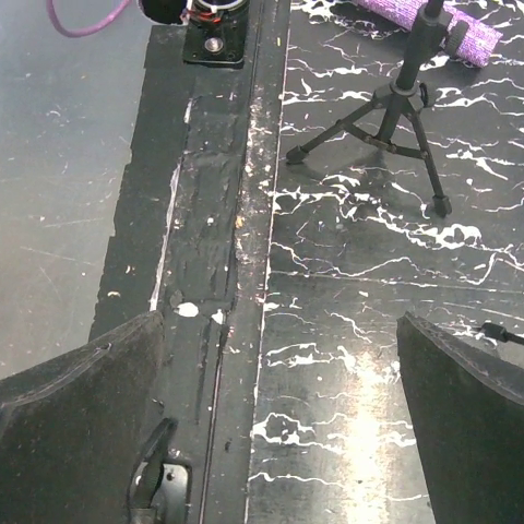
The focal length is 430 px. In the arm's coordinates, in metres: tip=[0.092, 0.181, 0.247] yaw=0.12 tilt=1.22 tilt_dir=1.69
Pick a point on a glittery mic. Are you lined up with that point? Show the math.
Glittery mic: at (479, 43)
Where the gripper would land, going straight down: (277, 384)
Gap right in the image ~ 0.212 m
Gap up in the image ~ 0.347 m
Image right, in the arm's axes = (cos(yaw), sin(yaw)) = (cos(0.12), sin(0.12)) = (0.993, 0.120)
Image up, in the arm's axes = (-sin(yaw), cos(yaw)) = (-0.120, 0.993)
Move = gap right * image right + gap up * image up = 0.212 * (0.993, 0.120) + 0.347 * (-0.120, 0.993) = (0.169, 0.370) m
New position = tip + move = (0.092, 0.181) + (0.169, 0.370) = (0.261, 0.551) m
Length of the move = sqrt(0.169**2 + 0.370**2) = 0.407 m
Lined up (within 0.02 m)? 0.407 >= 0.02, so no
